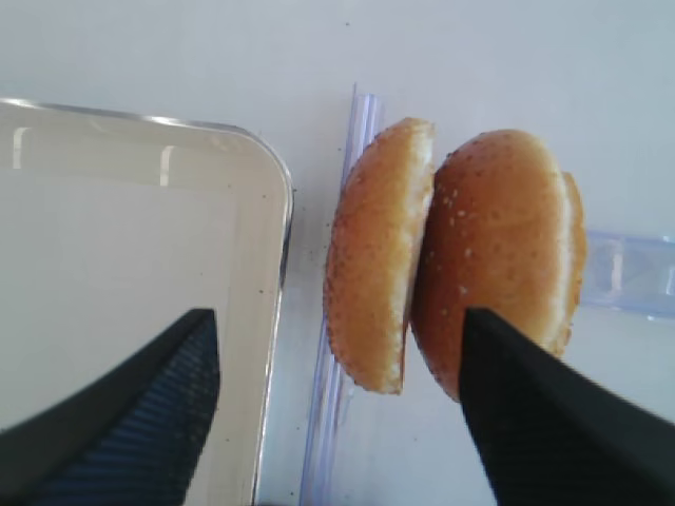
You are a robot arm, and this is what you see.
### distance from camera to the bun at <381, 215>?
136 millimeters.

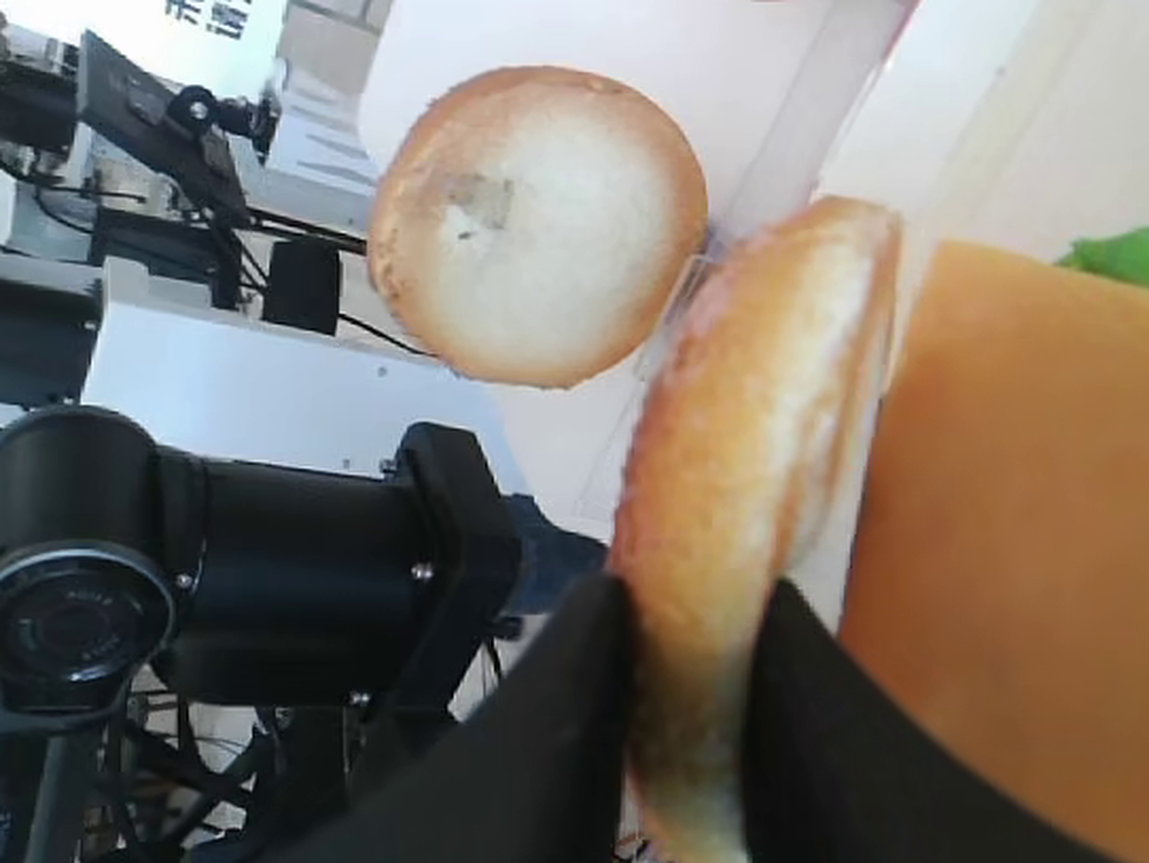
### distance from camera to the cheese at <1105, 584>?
141 millimeters.

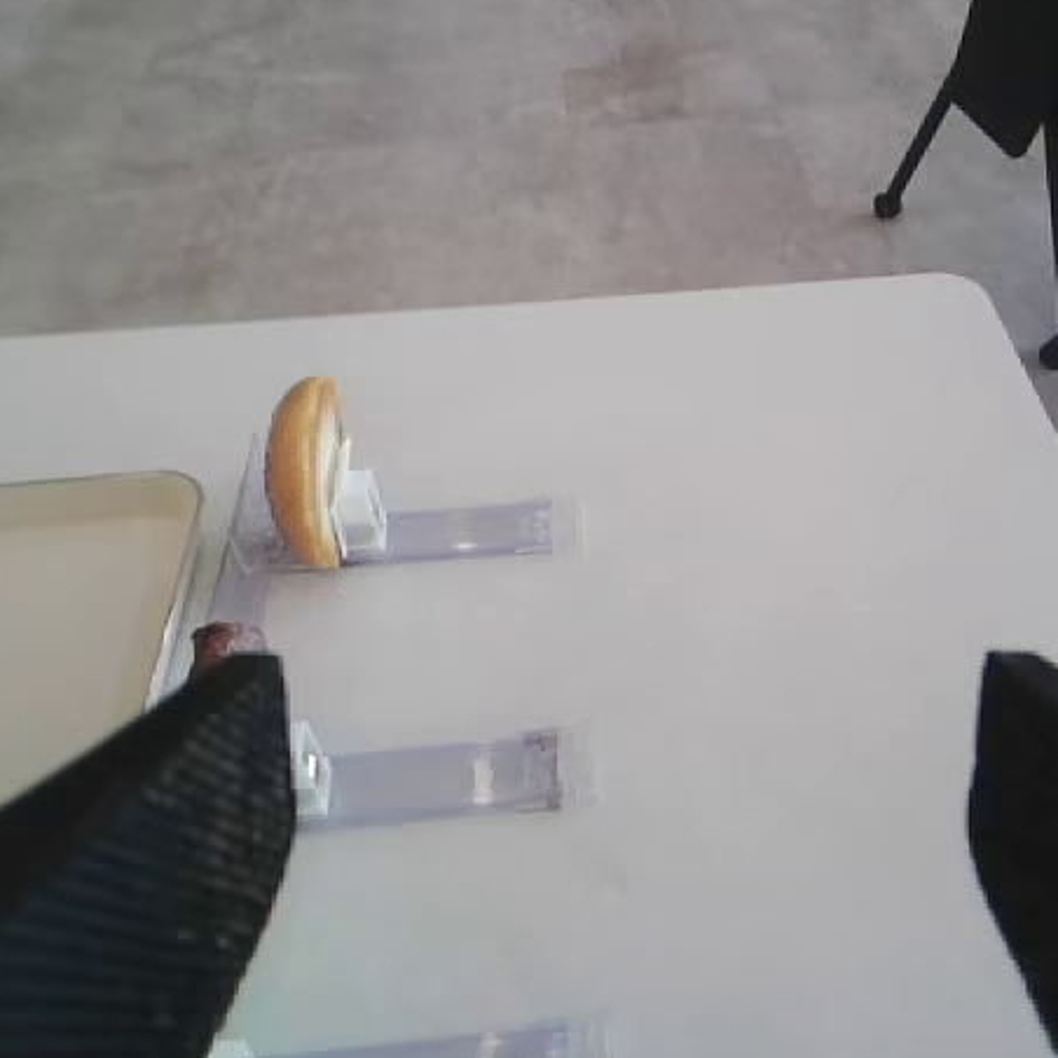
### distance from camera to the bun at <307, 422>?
539 millimeters.

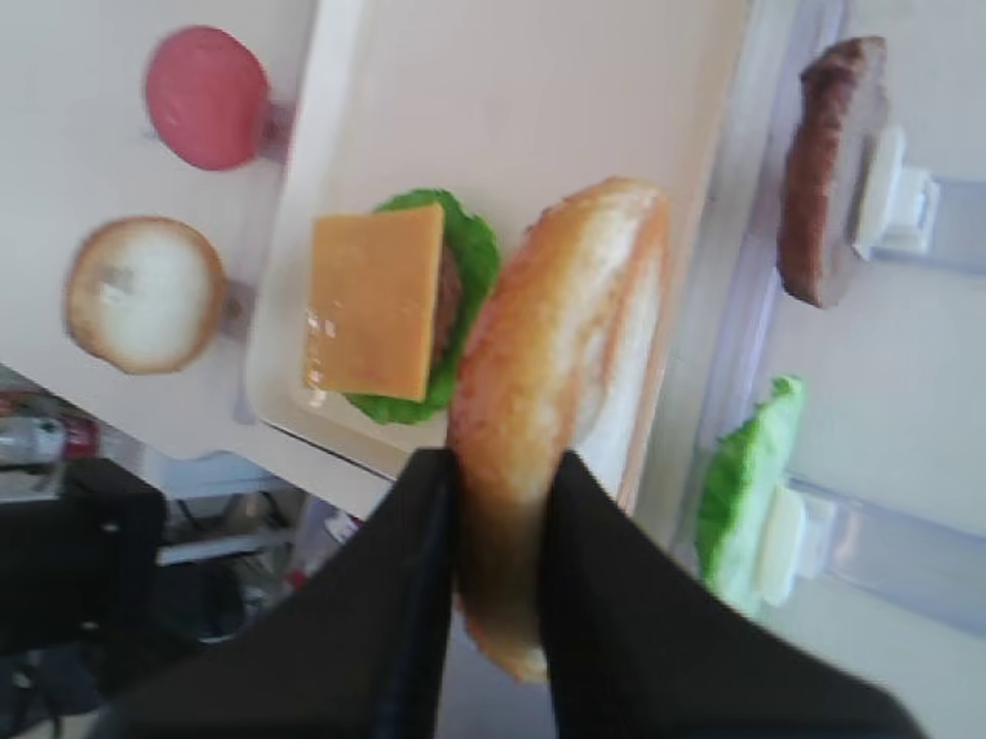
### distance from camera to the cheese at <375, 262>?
365 millimeters.

